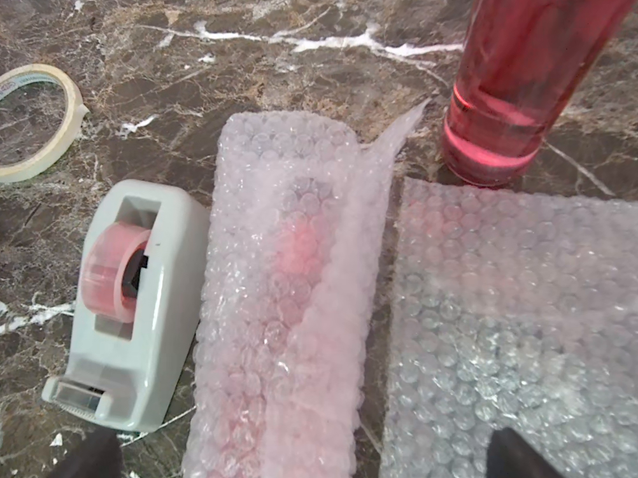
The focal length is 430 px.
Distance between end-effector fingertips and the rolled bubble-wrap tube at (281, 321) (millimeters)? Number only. 85
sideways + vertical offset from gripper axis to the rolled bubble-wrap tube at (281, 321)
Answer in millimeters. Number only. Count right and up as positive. [-9, -32]
